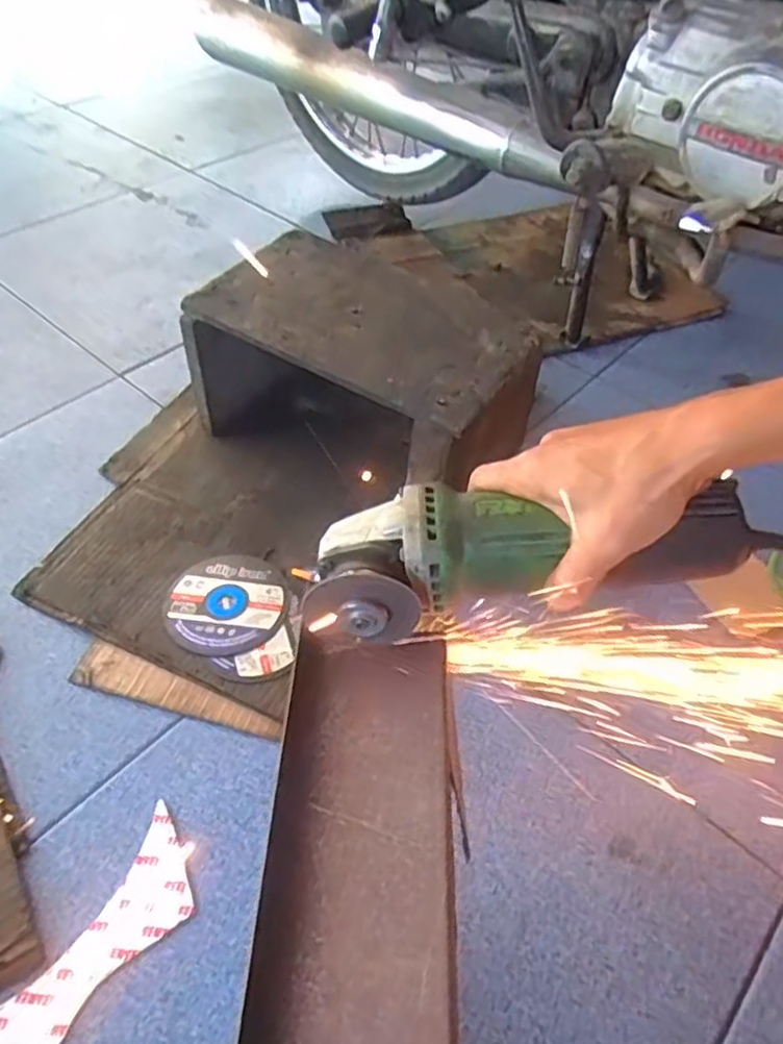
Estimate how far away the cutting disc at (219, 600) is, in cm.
59.6
